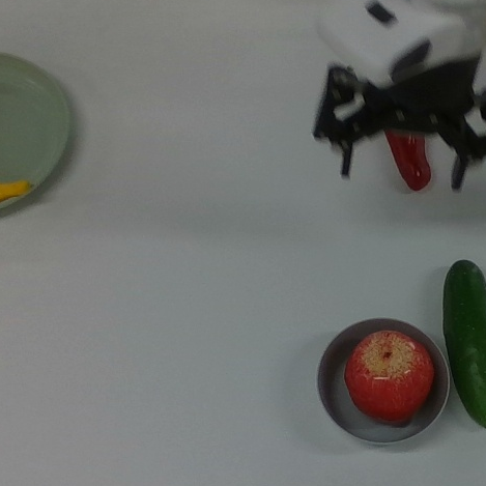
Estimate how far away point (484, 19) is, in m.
0.586
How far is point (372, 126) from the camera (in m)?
0.698
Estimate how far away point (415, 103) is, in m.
0.648
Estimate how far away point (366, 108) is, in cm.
71.6
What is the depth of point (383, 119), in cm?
69.1
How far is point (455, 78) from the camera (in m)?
0.632
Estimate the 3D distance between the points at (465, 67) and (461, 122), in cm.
9.0
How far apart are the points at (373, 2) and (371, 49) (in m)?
0.034
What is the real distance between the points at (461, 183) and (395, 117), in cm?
10.4
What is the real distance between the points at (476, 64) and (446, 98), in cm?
3.1
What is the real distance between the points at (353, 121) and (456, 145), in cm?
8.4
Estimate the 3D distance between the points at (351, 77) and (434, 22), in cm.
12.6
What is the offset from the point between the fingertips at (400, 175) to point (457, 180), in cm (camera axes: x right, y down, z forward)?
4.6, 0.6, -1.5
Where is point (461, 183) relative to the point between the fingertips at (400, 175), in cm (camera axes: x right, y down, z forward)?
5.0, 0.7, -0.6
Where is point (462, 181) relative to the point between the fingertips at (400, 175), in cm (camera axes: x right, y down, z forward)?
5.1, 0.6, -0.7
